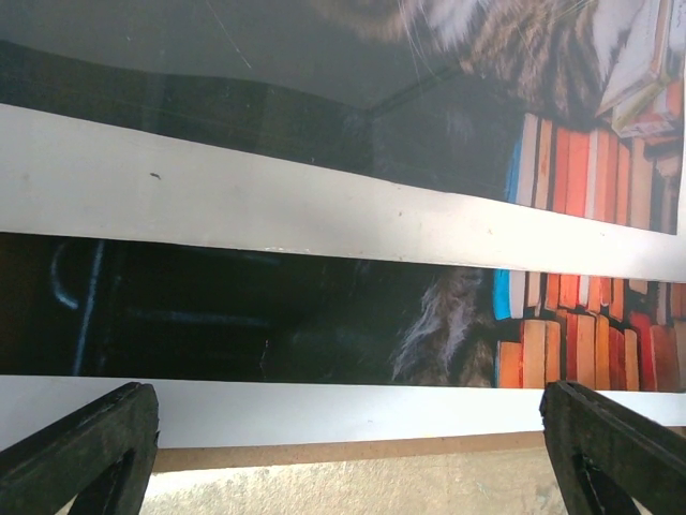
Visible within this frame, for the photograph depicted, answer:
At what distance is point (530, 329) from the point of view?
0.548ft

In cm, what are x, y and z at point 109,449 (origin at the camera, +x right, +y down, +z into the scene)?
(-4.4, 3.6, 7.7)

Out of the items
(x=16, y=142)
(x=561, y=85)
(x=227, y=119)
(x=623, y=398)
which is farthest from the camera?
(x=623, y=398)

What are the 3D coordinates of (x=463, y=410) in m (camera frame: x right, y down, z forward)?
(0.043, 0.054, 0.149)

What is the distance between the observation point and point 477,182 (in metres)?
0.15

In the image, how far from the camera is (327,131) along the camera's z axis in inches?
4.76

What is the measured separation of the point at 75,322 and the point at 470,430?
13.1 centimetres

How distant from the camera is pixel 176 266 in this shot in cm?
10.2

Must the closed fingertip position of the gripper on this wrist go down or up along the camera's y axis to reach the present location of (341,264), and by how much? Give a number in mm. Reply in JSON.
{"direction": "up", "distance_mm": 32}

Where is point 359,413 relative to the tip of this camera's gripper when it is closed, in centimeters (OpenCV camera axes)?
(0.3, 1.3, 3.2)

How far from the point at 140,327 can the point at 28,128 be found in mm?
49

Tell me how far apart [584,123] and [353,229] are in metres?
0.13

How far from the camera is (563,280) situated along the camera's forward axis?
7.00 inches

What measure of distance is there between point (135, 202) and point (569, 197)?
0.17 metres

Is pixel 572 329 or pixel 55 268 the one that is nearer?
pixel 55 268

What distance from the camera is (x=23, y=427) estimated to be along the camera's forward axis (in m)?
0.09

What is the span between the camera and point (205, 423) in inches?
4.18

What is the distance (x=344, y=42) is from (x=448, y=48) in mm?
42

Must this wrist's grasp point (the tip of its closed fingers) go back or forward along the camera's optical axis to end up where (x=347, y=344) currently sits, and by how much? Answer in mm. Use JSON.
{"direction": "forward", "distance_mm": 29}

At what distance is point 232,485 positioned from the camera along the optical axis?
11.2 cm

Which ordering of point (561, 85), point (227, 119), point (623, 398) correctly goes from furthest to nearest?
point (623, 398), point (561, 85), point (227, 119)

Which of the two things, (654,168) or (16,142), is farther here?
(654,168)

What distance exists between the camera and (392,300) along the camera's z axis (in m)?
0.13

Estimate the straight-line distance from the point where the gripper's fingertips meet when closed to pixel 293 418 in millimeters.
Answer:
29

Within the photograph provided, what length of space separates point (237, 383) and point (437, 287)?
0.07 metres

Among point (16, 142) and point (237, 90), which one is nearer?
point (16, 142)

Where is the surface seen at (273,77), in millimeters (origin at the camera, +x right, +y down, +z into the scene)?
(-19, -49, 113)
